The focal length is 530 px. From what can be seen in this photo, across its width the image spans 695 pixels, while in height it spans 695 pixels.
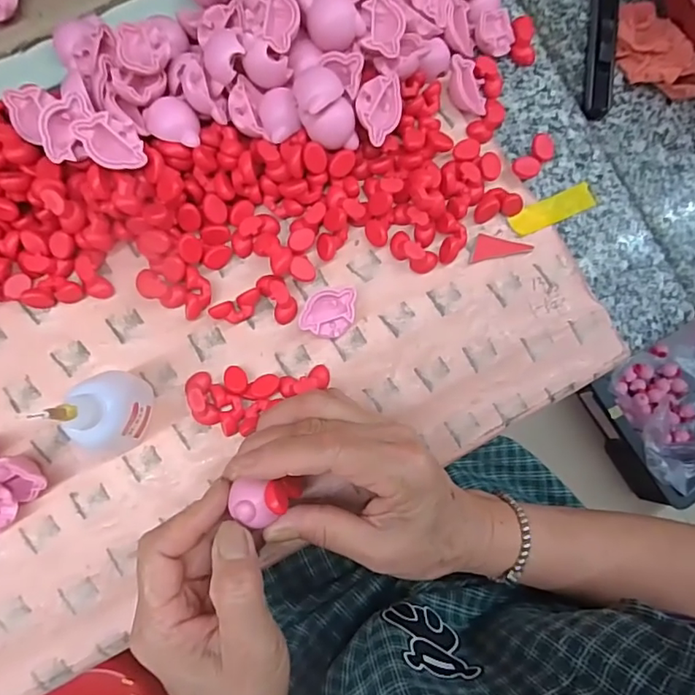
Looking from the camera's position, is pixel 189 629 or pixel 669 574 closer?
pixel 189 629

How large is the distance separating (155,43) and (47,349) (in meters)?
0.183

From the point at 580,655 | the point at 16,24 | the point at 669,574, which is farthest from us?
the point at 16,24

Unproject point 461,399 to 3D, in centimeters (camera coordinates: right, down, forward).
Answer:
(7.2, 3.4, 32.8)

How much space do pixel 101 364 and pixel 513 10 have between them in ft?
1.181

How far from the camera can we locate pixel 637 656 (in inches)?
8.12

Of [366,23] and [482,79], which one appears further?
[482,79]

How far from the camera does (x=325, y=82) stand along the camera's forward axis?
0.298 m

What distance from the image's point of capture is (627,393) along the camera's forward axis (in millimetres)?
1071

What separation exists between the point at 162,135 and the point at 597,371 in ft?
0.984

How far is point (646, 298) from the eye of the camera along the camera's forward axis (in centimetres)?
35.0

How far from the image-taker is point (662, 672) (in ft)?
0.638

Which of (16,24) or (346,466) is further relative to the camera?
(16,24)

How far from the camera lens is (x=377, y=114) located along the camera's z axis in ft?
1.055

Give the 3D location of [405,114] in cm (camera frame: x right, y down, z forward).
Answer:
(3.6, -14.3, 34.0)

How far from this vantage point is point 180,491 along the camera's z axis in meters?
0.308

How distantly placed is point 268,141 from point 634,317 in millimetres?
256

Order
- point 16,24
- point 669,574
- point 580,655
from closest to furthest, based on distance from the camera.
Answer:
point 580,655, point 669,574, point 16,24

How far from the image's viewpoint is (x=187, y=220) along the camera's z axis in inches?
12.40

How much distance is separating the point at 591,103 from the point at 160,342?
12.75 inches

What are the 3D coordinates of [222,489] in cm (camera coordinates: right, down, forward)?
(-6.4, 7.3, 26.5)

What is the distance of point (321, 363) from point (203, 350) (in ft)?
0.235

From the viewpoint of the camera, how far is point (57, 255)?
31.4 cm
